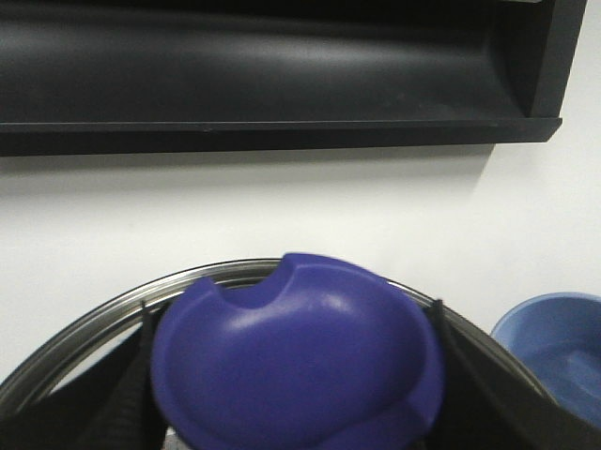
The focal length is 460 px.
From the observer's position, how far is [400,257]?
49.2 cm

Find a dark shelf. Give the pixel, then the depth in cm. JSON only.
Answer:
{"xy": [282, 75], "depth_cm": 36.1}

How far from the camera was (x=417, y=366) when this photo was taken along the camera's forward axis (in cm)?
9.5

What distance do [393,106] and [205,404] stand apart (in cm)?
33.6

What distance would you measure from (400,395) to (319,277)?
0.030 m

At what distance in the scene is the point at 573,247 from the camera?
1.840ft

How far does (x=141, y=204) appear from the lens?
394 millimetres

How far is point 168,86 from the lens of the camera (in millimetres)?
333

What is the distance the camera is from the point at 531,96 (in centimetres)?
40.5

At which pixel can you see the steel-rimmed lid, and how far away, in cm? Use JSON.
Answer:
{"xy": [84, 327], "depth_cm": 15.6}

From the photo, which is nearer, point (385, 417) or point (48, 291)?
point (385, 417)

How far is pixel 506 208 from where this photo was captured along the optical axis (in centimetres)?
51.4

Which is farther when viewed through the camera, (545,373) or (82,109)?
(82,109)

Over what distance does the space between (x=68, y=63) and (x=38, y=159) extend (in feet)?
0.293

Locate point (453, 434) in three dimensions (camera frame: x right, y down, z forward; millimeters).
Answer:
(28, 42, 87)

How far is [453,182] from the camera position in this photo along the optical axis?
0.483 metres

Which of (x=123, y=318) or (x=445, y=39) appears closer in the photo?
(x=123, y=318)

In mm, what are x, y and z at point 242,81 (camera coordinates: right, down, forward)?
(-44, -95, 351)

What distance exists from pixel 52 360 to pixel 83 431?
0.089 m
